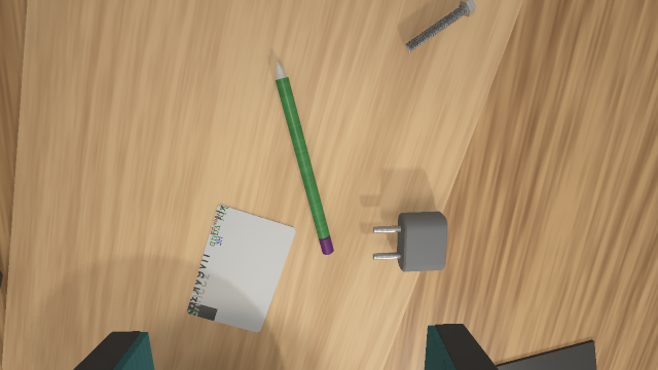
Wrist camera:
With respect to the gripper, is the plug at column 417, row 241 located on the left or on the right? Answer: right
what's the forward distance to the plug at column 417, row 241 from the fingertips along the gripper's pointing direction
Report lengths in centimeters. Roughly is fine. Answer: 11 centimeters
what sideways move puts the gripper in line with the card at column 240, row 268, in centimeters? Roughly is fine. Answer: left: 5 centimeters
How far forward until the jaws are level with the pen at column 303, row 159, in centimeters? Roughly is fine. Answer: 12 centimeters
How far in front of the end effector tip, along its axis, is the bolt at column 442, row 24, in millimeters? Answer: 123 millimeters
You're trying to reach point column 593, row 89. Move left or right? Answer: right
